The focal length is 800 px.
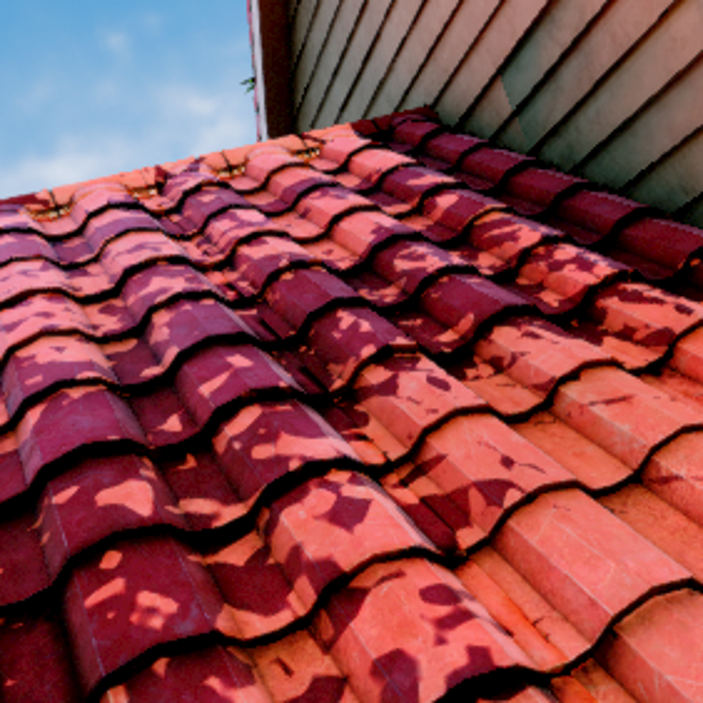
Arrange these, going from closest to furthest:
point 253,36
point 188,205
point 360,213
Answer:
point 360,213 < point 188,205 < point 253,36

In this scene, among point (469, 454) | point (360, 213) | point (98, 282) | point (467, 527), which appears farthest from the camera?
point (360, 213)

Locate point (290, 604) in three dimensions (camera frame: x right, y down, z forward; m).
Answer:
(-0.15, 0.64, 1.95)

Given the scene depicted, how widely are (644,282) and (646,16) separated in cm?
128

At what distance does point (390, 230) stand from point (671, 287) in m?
1.22

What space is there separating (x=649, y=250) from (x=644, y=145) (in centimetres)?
66

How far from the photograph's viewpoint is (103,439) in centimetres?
245

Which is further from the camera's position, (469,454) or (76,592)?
(469,454)

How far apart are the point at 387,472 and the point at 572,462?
548 mm

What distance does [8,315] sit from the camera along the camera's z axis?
3.29 metres

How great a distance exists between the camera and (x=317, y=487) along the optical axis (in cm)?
221

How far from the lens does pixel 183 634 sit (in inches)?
70.4

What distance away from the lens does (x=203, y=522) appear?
223cm

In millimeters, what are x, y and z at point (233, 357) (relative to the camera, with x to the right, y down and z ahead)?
(-422, 29, 2840)

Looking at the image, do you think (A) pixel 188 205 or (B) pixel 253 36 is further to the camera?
(B) pixel 253 36

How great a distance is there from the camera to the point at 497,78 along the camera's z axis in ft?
15.5

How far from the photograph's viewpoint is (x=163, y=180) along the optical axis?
15.5ft

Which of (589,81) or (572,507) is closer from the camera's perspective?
(572,507)

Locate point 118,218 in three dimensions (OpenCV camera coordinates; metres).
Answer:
(-1.18, -0.66, 4.09)

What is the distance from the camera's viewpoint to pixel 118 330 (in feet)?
10.6

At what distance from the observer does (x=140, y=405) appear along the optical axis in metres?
2.79

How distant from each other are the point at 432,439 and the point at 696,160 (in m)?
2.04

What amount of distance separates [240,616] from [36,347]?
5.18 feet
